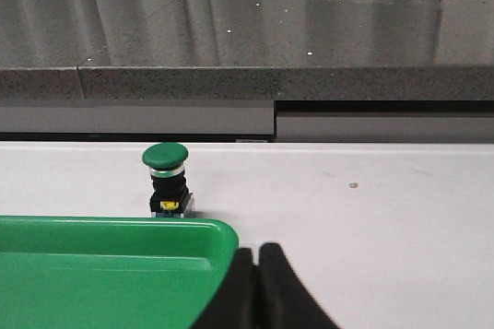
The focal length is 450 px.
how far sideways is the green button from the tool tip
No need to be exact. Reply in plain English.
Compared with the fingertips, the green button sits off to the side by 77 mm left.
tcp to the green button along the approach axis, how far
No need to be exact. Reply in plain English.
The gripper's remaining advance to be level with the green button is 255 mm.
